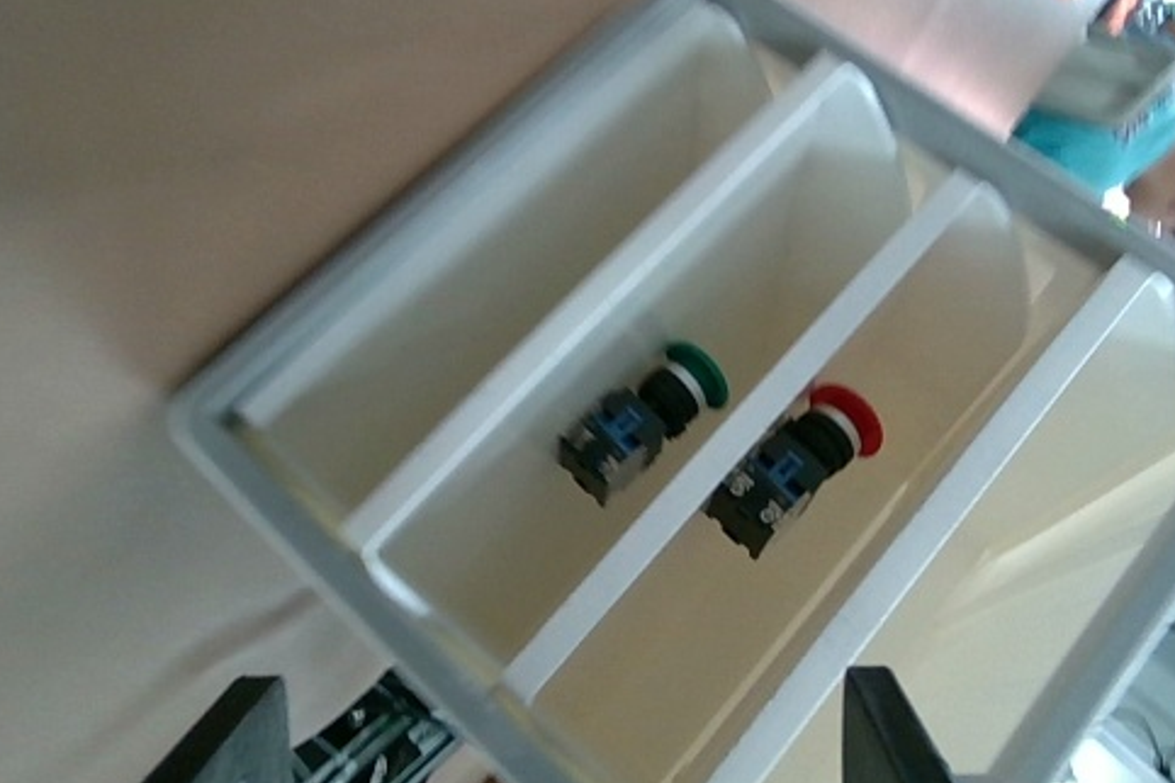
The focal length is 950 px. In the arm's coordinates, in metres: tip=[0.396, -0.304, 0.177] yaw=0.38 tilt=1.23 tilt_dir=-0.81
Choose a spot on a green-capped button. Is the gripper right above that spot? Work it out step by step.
Green-capped button: pixel (636, 426)
Where the gripper would land: (1, 104)
Error right in the image ≈ 0.095 m
Error up in the image ≈ -0.216 m
Image right, in the arm's axes = (cos(yaw), sin(yaw)) = (cos(0.38), sin(0.38)) = (0.929, 0.371)
Image up, in the arm's axes = (-sin(yaw), cos(yaw)) = (-0.371, 0.929)
Move = error right · image right + error up · image up = 0.095 · (0.929, 0.371) + (-0.216) · (-0.371, 0.929) = (0.168, -0.165) m
New position = tip + move = (0.396, -0.304) + (0.168, -0.165) = (0.564, -0.469) m
Distance to move = √(0.168² + (-0.165)²) = 0.235 m
Lined up (within 0.02 m)? 0.235 ≥ 0.02, so no
